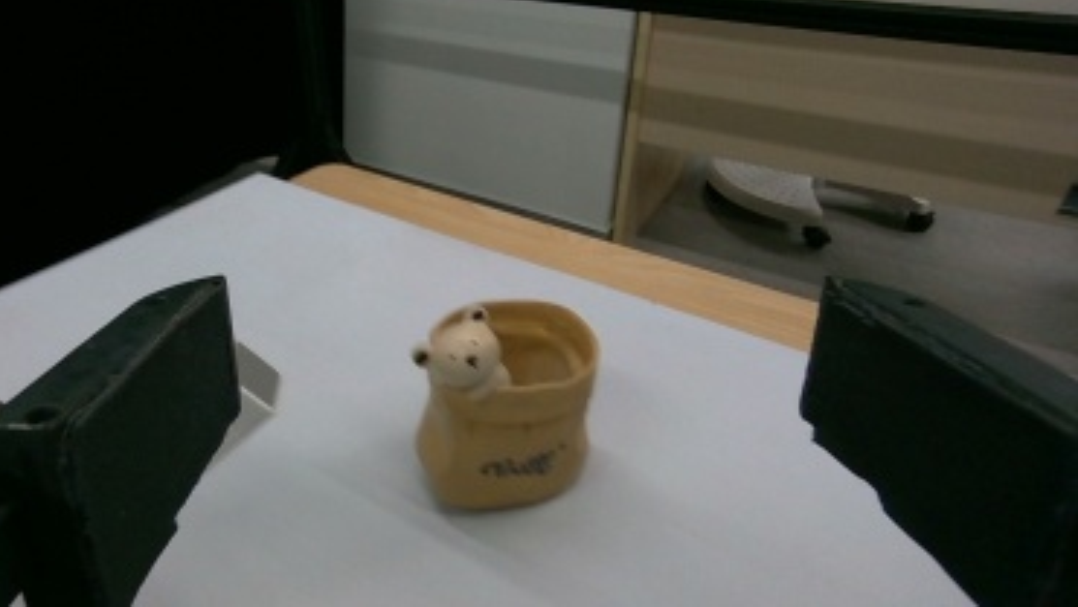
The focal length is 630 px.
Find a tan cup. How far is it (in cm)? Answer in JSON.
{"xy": [501, 445], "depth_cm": 27.3}
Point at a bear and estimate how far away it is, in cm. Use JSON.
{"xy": [460, 352], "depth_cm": 24.8}
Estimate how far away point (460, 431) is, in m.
0.272
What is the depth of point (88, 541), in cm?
6.0
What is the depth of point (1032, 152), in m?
1.094
